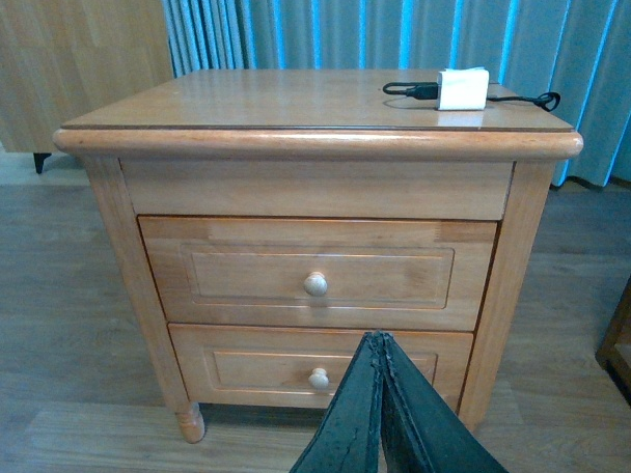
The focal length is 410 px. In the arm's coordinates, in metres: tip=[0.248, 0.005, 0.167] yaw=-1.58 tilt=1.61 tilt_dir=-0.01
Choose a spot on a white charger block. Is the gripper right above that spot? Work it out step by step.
White charger block: at (464, 88)
Spot straight below the gripper: below the image
Gap right in the image: about 0.122 m
Gap up in the image: about 0.365 m
Image right, in the arm's axes = (cos(yaw), sin(yaw)) = (cos(-1.58), sin(-1.58)) = (-0.009, -1.000)
Image up, in the arm's axes = (-sin(yaw), cos(yaw)) = (1.000, -0.009)
Move = gap right * image right + gap up * image up = 0.122 * (-0.009, -1.000) + 0.365 * (1.000, -0.009) = (0.364, -0.125) m
Target = tip + move = (0.248, 0.005) + (0.364, -0.125) = (0.612, -0.120) m
Length of the move = sqrt(0.364^2 + (-0.125)^2) = 0.385 m
Lined up (within 0.02 m)? 0.385 >= 0.02, so no
